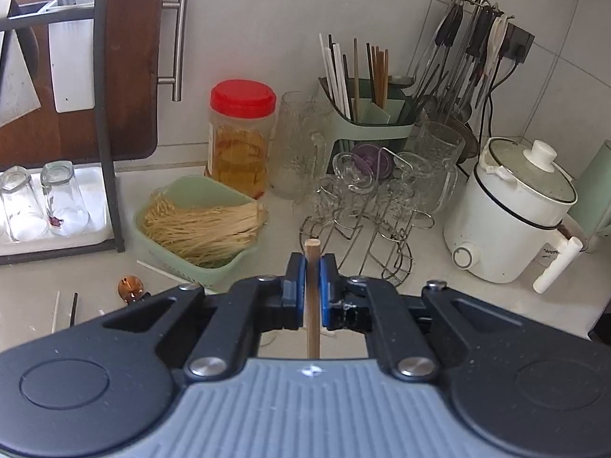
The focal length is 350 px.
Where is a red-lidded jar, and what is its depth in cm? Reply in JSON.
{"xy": [241, 106], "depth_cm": 43.9}
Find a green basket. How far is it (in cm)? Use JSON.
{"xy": [191, 191], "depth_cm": 44.1}
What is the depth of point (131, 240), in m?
0.411
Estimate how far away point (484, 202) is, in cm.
46.1
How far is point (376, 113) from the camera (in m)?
0.556
